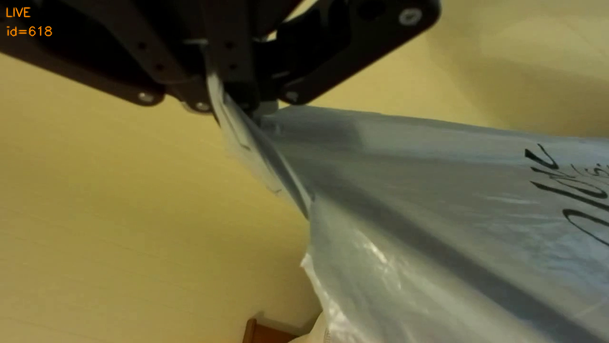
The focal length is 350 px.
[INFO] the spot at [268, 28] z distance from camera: 9.1 cm
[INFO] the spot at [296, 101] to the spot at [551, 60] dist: 56.8 cm
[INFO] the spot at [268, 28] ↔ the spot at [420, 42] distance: 50.9 cm
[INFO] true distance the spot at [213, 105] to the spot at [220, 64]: 3.1 cm
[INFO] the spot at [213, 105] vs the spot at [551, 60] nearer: the spot at [213, 105]
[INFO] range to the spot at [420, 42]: 53.7 cm
